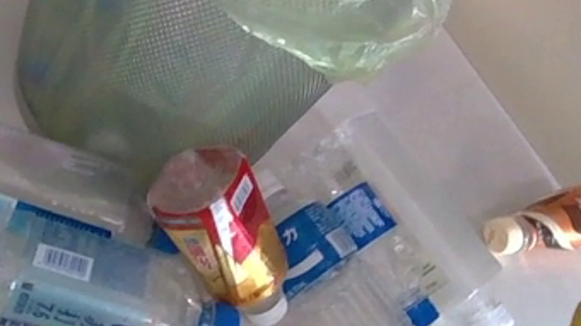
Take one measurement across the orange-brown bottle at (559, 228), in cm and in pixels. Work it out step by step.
Actual size ≈ 4.9 cm
Endpoints: (551, 196), (565, 247)
Apparent size = √((565 − 551)² + (247 − 196)²) = 53 px
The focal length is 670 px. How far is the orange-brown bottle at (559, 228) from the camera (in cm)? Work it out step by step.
Distance = focal length × actual size / apparent size = 670 × 4.9 / 53 = 61.9 cm
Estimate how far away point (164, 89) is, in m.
0.398
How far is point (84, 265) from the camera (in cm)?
38.5
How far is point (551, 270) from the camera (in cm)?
64.1
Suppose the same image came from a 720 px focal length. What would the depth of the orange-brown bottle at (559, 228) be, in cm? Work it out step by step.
Distance = focal length × actual size / apparent size = 720 × 4.9 / 53 = 66.6 cm
